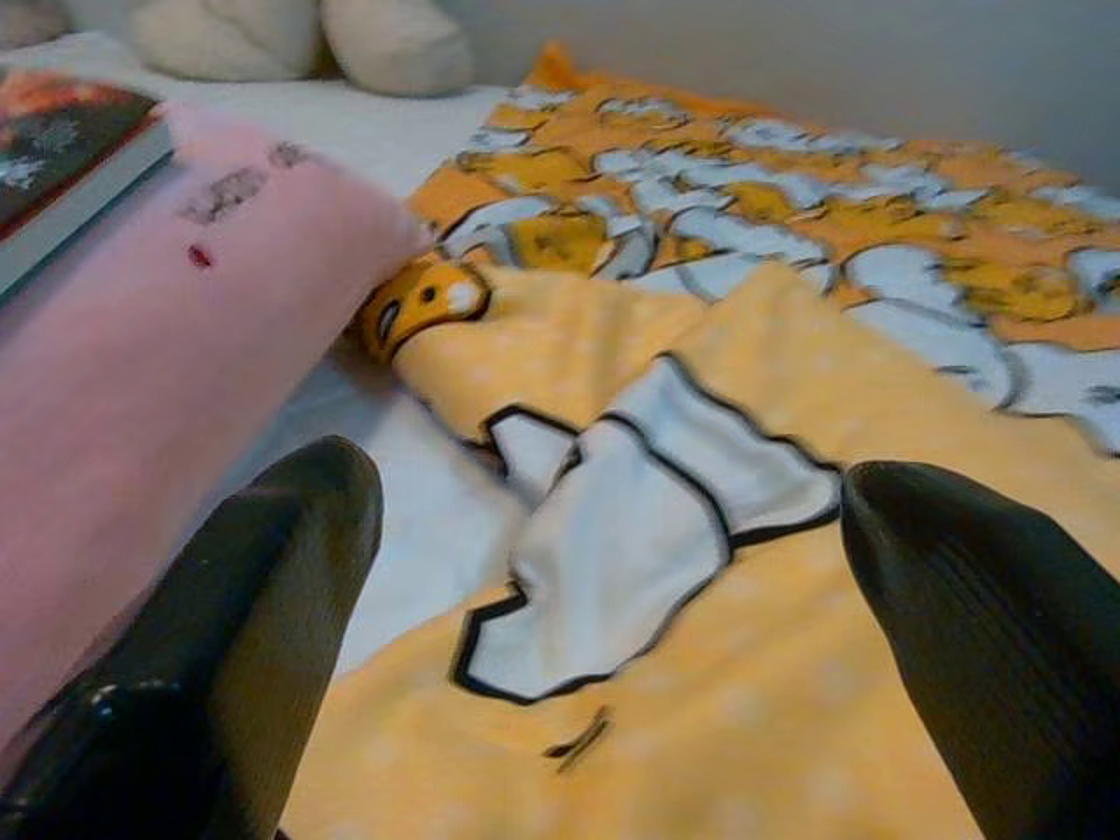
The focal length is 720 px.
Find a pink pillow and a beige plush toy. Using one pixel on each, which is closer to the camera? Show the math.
Pink pillow: at (158, 342), depth: about 22.6 cm
Beige plush toy: at (398, 48), depth: about 98.6 cm
Comparison: 22.6 < 98.6
Closer: pink pillow
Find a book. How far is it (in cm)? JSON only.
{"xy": [79, 140], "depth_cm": 23.8}
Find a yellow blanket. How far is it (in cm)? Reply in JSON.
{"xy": [674, 672], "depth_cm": 20.3}
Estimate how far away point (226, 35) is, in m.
1.01
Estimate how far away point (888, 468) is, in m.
0.10
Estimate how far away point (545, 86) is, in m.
1.13
